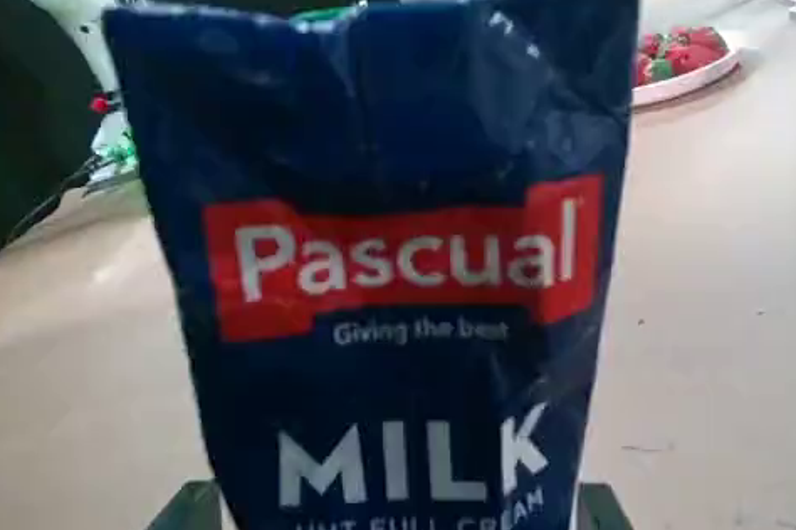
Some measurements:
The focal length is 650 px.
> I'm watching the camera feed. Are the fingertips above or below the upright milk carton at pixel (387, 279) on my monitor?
below
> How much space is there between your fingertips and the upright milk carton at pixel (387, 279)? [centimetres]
roughly 8.3 cm
